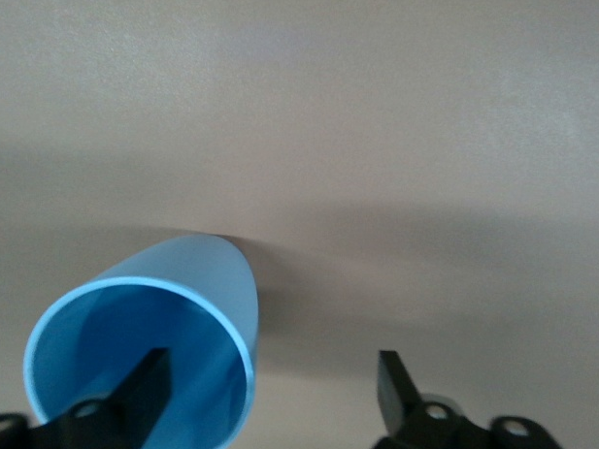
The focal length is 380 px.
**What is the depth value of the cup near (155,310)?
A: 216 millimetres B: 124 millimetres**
A

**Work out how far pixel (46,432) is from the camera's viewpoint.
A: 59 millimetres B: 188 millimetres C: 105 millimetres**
C

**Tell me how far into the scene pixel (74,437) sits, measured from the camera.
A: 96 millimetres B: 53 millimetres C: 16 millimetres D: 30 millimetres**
A

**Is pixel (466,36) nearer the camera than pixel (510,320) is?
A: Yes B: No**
A

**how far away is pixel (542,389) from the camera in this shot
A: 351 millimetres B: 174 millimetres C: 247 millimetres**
C

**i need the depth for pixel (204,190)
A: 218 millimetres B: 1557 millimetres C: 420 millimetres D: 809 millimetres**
A

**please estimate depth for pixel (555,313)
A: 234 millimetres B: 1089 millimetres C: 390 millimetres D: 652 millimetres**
A

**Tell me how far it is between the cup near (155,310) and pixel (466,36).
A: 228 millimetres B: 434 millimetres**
A

